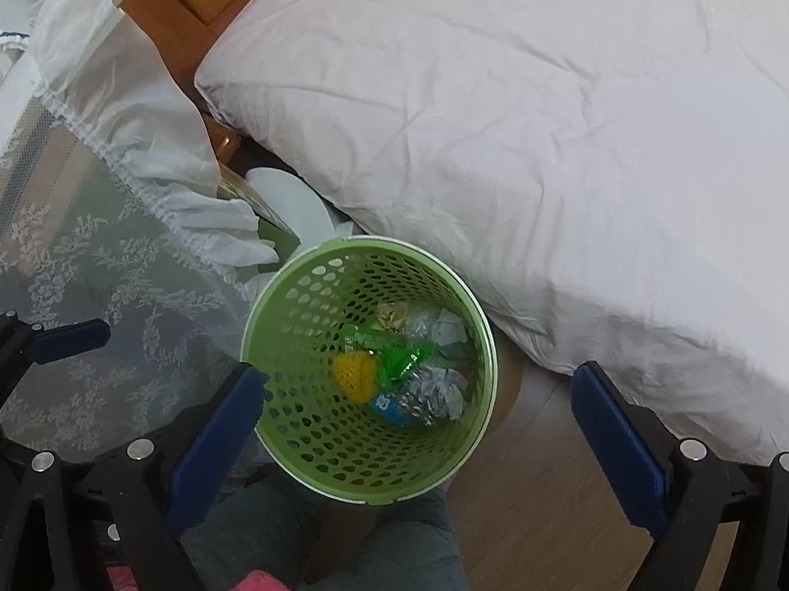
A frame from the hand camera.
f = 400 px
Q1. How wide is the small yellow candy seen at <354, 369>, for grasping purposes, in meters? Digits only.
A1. 0.058

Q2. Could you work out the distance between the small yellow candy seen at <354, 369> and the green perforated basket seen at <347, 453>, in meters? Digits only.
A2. 0.143

